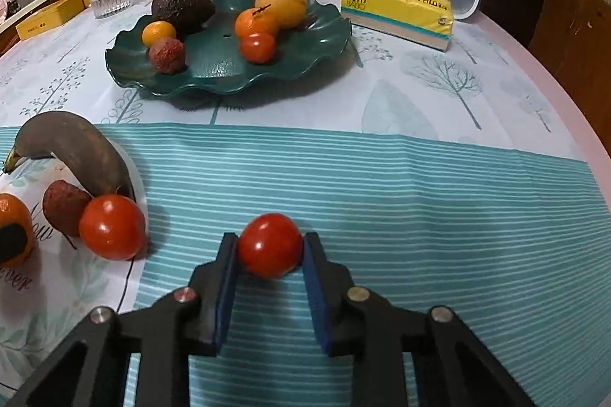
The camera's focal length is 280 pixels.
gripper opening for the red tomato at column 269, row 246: 2.7 cm
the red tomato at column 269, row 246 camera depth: 11.0 cm
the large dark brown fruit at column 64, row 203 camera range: 11.8 cm
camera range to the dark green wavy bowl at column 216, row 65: 23.0 cm
